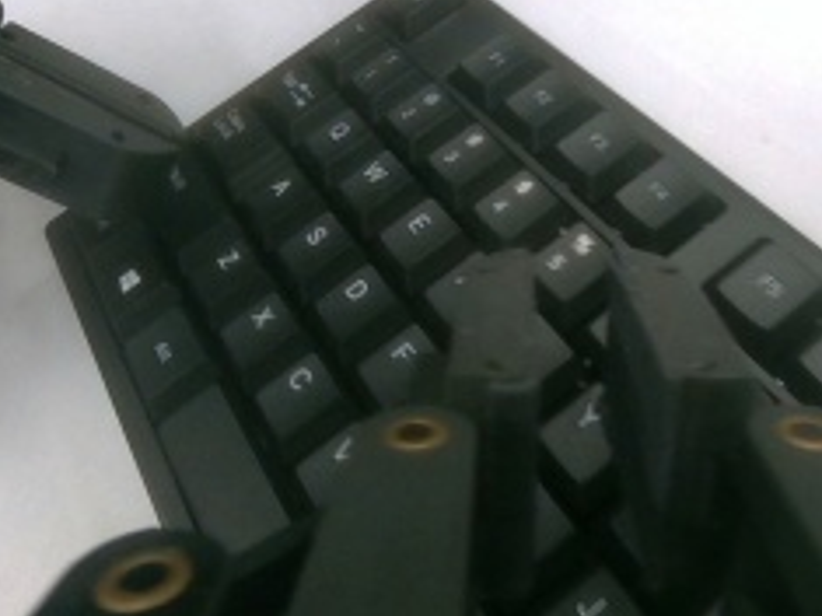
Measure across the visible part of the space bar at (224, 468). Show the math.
Real size: about 1.5 cm
Opposite edges: (184, 489), (253, 455)
Size in pixels = sqrt((253 - 184)^2 + (489 - 455)^2) = 77 px
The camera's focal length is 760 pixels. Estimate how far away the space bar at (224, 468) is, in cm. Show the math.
Depth = focal length * real size / size in pixels = 760 * 1.5 / 77 = 14.8 cm
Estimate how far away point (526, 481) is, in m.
0.074
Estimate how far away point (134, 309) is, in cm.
16.9
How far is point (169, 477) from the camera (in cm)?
14.8
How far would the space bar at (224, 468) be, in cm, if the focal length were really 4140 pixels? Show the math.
Depth = focal length * real size / size in pixels = 4140 * 1.5 / 77 = 80.6 cm
